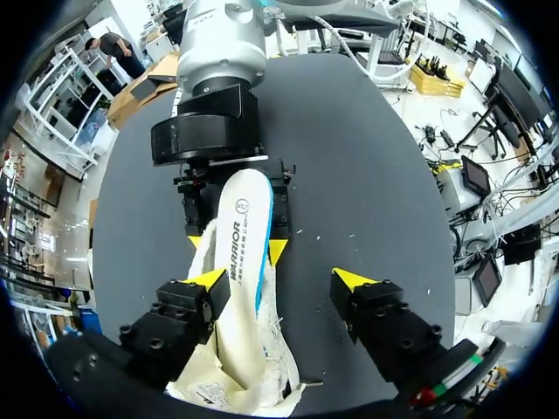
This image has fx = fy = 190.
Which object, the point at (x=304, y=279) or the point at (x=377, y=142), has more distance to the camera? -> point at (x=377, y=142)
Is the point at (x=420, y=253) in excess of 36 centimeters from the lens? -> No.
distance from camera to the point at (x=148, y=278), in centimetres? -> 21.2
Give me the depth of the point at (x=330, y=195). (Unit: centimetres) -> 21.7
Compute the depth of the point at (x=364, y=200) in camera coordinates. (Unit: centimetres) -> 21.0
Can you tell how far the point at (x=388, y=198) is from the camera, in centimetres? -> 20.6
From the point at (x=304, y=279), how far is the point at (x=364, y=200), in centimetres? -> 11.8
